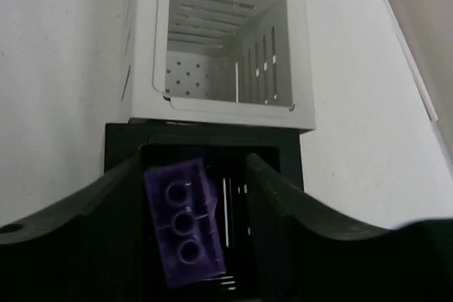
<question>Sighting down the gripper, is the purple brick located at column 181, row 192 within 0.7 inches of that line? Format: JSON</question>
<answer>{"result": false}</answer>
